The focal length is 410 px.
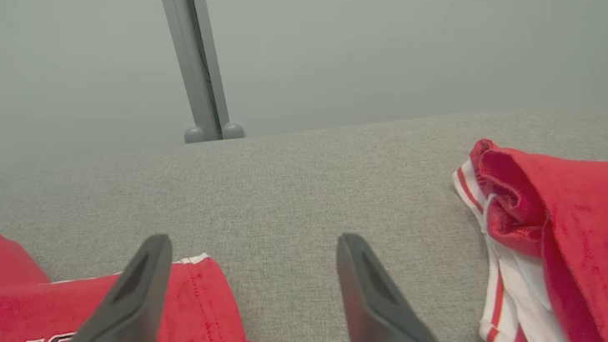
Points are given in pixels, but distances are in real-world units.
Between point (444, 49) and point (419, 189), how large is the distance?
0.462 metres

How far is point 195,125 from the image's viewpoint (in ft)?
2.486

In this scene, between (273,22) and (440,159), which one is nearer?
(440,159)

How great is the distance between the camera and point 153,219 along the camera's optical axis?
29.6 cm

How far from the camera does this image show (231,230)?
0.279 m

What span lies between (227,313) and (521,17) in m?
0.675

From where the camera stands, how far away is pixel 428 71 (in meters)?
0.719

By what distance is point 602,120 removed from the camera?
409 mm

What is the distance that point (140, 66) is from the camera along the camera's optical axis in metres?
0.690

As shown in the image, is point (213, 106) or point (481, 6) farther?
point (213, 106)

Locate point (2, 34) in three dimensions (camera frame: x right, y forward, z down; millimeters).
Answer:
(-503, 642, -231)

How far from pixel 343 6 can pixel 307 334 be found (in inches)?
22.18

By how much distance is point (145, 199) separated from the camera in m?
0.324

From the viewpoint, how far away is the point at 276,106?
0.741 metres

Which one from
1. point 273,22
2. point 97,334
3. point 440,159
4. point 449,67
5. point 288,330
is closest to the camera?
point 97,334

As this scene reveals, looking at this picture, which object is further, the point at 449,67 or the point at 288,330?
the point at 449,67

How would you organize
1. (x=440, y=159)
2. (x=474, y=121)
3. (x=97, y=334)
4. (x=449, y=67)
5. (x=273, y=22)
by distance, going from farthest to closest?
(x=449, y=67) > (x=273, y=22) > (x=474, y=121) > (x=440, y=159) > (x=97, y=334)

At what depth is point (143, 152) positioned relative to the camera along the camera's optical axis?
420 mm

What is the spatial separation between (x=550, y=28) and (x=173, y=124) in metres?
0.628

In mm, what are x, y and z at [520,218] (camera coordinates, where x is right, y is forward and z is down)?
(112, 230, 25)

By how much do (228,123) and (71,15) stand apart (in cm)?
31.0

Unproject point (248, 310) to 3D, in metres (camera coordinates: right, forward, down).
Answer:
(-0.031, 0.219, 0.077)
